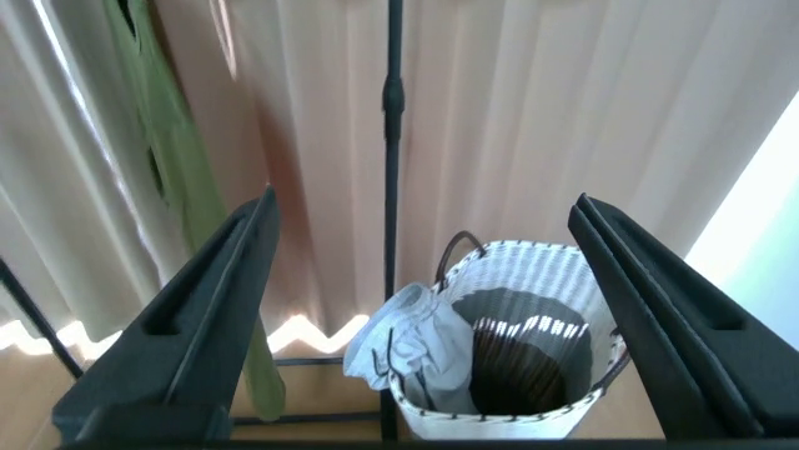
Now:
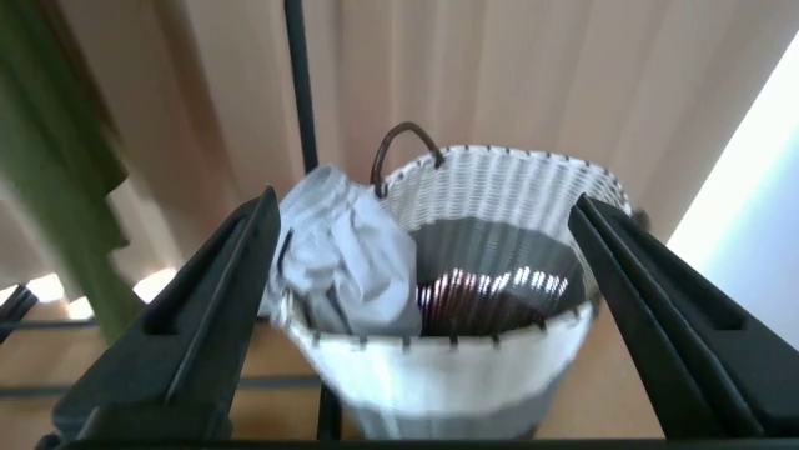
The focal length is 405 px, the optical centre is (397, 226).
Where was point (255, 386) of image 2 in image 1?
[333, 420]
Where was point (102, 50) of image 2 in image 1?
[227, 172]
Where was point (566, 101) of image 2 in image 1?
[575, 192]
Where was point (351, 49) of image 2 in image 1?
[412, 164]
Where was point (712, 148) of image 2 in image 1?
[691, 227]
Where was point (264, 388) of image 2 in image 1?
[340, 421]
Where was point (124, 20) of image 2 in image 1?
[245, 152]
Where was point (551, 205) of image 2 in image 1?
[566, 282]
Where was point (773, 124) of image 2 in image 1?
[736, 214]
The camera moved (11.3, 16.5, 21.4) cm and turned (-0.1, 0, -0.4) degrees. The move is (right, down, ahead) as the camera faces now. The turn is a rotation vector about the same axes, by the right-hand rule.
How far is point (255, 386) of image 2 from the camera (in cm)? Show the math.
Match in image 1: (333, 420)
Lens distortion: small
Without the rotation = (333, 420) rotated by (0.1, 0, 0.4) degrees = (332, 419)
Disparity in x = 332 - 255 = 77 px
Pixels from centre = 332 - 397 = -65 px
Depth = (focal length · move right - pixels from centre · move ahead) / disparity = (405 · 11.3 - (-65) · 21.4) / 77 = (4576.5 - (-1391)) / 77 = 5967.5 / 77 = 77.5 cm
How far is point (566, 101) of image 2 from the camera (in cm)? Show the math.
Match in image 1: (575, 192)
Lens distortion: small
Without the rotation = (575, 192) rotated by (0.1, 0, 0.4) degrees = (575, 193)
Disparity in y = 193 - 101 = 92 px
Pixels from centre = 193 - 226 = -33 px
Depth = (focal length · move down - pixels from centre · move ahead) / disparity = (405 · 16.5 - (-33) · 21.4) / 92 = (6682.5 - (-706.2)) / 92 = 7388.7 / 92 = 80.3 cm
